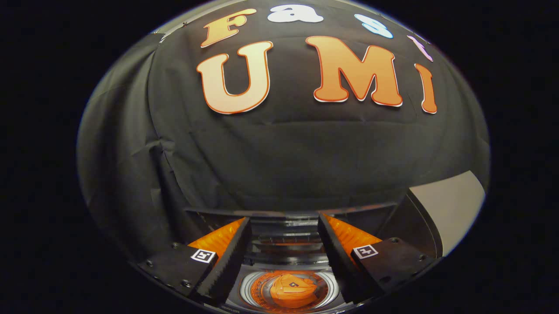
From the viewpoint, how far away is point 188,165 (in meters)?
0.550

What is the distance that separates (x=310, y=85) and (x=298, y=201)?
54.9 centimetres

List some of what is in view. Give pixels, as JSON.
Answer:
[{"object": "orange clothes", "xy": [291, 289]}]

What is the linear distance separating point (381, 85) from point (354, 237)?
0.551m

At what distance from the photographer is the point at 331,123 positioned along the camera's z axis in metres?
0.445

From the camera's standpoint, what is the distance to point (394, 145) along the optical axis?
0.449 meters

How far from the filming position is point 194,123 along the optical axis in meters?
0.499

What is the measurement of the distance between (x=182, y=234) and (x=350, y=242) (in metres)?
0.843

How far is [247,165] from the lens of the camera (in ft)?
1.853

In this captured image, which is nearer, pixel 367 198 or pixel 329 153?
pixel 329 153

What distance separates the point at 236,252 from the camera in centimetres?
8.0

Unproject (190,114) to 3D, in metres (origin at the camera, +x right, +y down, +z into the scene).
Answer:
(-0.404, -0.224, 0.478)

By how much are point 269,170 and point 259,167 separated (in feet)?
0.149

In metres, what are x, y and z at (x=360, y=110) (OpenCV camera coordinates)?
(0.268, -0.196, 0.411)

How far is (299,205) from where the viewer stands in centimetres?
63.1

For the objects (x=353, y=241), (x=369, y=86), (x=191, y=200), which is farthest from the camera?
(x=191, y=200)

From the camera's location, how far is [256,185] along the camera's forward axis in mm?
611
